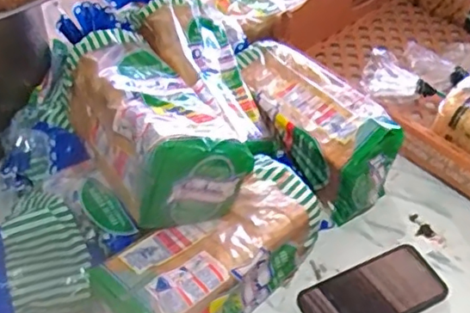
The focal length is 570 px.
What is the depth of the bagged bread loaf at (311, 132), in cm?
80.7
